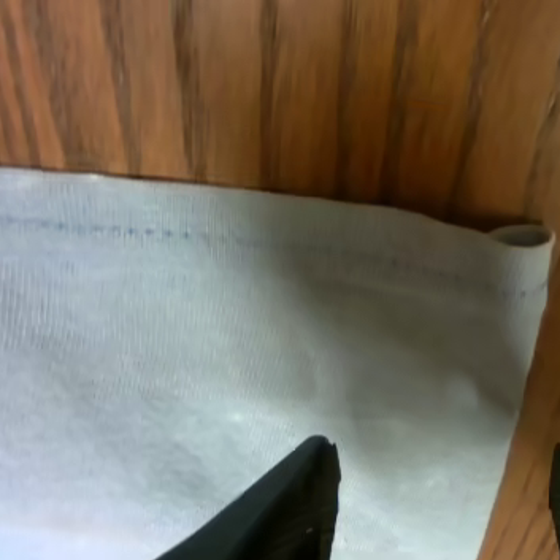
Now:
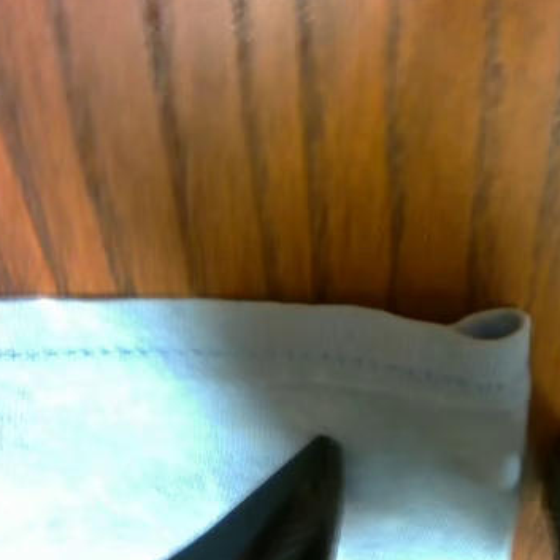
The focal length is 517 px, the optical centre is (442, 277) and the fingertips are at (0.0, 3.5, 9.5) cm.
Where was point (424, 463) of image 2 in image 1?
[439, 366]
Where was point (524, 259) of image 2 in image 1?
out of view
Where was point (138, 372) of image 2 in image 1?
[179, 254]
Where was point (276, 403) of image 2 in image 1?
[307, 298]
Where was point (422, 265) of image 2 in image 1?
[485, 180]
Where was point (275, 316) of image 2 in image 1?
[318, 212]
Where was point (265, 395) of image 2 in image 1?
[297, 289]
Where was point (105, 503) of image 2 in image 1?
[127, 382]
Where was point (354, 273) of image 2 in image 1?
[418, 181]
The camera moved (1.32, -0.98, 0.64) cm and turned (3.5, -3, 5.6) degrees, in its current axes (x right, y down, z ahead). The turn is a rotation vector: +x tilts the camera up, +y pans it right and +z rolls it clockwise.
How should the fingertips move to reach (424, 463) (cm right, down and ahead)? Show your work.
Same point in image 1: (439, 366)
Lens distortion: small
Corrected for the turn = (439, 366) rotated by (-3.5, 3, -5.6) degrees = (477, 398)
Shift in y = 398 - 463 = -65 px
Pixels from centre = 398 - 277 = 121 px
Depth = (focal length * move down - pixels from centre * move ahead) / shift = (517 * (-0.98) - 121 * 0.64) / (-65) = (-506.66 - 77.44) / (-65) = -584.1 / (-65) = 9.0 cm
Right of the camera = (x - centre x) * depth / focal length = (424 - 442) * 9.0 / 517 = -0.3 cm
Down from the camera = (y - centre y) * depth / focal length = (463 - 277) * 9.0 / 517 = 3.2 cm
From the fingertips = (right, down, depth) - fingertips = (-0.3, 3.2, 9.0) - (0.0, 3.5, 9.5) = (-0.3, -0.3, -0.5) cm
If I closed now, would that point be between the fingertips? yes
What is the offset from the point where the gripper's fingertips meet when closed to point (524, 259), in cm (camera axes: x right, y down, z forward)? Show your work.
Same point in image 1: out of view, so can't triangulate
Depth ~ 7.8 cm
Right of the camera = (x - centre x) * depth / focal length = (524 - 442) * 7.8 / 517 = 1.2 cm
Down from the camera = (y - centre y) * depth / focal length = (259 - 277) * 7.8 / 517 = -0.3 cm
From the fingertips = (right, down, depth) - fingertips = (1.2, -0.3, 7.8) - (0.0, 3.5, 9.5) = (1.2, -3.8, -1.7) cm
If I closed now, would that point be between the fingertips? no
